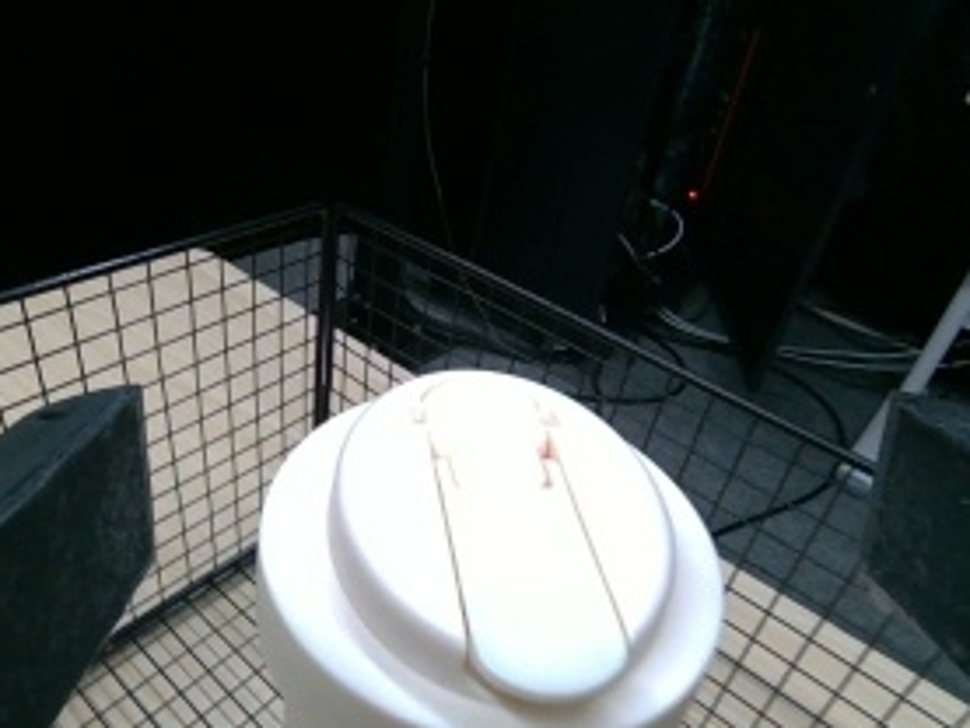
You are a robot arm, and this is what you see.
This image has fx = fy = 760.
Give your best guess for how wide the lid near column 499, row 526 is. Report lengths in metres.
0.059
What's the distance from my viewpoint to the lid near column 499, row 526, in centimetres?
13.0
